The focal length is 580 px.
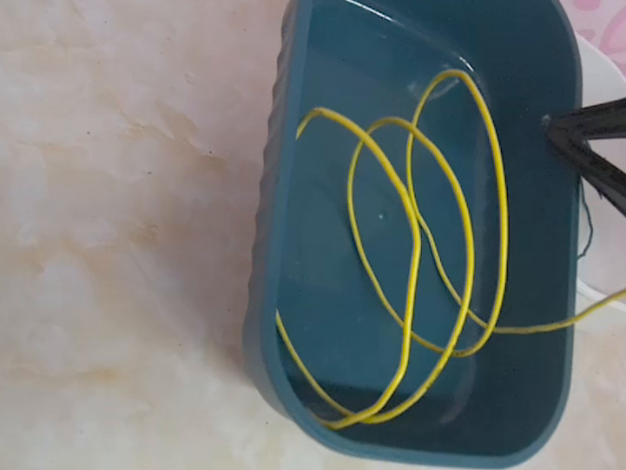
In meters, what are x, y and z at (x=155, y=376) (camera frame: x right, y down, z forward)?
(-0.075, 0.066, 0.284)

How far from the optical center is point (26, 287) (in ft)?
0.896

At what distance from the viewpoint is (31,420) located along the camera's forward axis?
250 millimetres

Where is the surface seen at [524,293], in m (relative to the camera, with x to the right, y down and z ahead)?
(0.114, 0.030, 0.302)

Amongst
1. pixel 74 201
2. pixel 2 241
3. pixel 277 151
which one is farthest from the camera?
pixel 74 201

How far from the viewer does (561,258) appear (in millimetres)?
294

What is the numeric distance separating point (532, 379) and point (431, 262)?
79 mm

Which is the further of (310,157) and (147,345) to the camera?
(310,157)

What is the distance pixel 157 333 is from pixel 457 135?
19.7 centimetres

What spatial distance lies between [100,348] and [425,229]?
0.570ft

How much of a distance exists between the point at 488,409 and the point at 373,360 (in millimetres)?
64

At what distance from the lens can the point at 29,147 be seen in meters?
0.302

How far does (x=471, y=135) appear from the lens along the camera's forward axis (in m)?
0.348

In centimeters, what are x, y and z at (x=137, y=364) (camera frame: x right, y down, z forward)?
(-8.3, 5.9, 28.2)

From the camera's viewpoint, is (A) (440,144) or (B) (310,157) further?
(A) (440,144)

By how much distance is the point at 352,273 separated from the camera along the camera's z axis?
0.995 feet

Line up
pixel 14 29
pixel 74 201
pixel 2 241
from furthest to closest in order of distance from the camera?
pixel 14 29 → pixel 74 201 → pixel 2 241

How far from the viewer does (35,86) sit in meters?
0.317

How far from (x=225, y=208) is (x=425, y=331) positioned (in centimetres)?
13.1

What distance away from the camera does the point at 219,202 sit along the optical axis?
343 millimetres

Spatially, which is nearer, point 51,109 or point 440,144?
point 51,109

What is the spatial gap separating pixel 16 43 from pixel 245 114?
0.403 feet

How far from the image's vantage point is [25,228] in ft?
0.933
